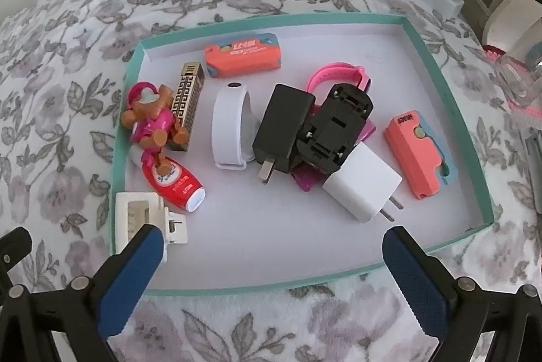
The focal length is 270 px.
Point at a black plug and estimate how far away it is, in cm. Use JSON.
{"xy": [283, 130], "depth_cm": 17.3}
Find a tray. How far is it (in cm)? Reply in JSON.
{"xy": [449, 102], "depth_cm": 20.1}
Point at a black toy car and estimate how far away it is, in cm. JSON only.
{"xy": [335, 125], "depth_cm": 17.3}
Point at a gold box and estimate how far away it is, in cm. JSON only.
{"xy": [189, 104], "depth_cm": 20.8}
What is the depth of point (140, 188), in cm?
20.2
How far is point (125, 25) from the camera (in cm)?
27.6
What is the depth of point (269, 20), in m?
0.233
